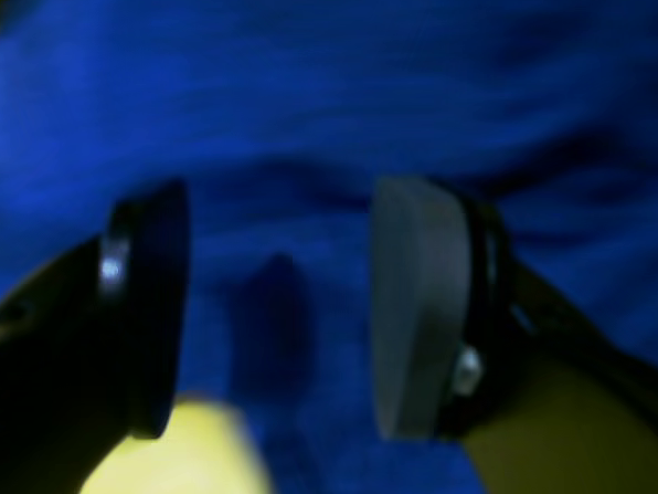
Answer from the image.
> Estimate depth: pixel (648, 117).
18.7 cm from the camera.
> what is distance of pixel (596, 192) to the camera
Approximately 19.0 cm.
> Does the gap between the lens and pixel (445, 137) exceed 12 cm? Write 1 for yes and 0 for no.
1
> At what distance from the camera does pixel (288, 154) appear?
Looks like 19.8 cm.
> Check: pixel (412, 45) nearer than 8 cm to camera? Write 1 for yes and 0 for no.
0
